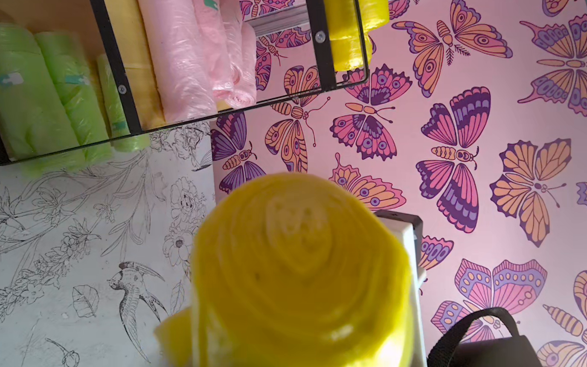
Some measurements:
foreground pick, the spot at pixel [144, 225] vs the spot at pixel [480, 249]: the spot at pixel [144, 225]
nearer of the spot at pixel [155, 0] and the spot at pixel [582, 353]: the spot at pixel [155, 0]
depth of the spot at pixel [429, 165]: 0.695 meters
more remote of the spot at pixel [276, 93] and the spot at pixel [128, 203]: the spot at pixel [276, 93]
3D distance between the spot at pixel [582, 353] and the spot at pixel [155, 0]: 0.926 meters
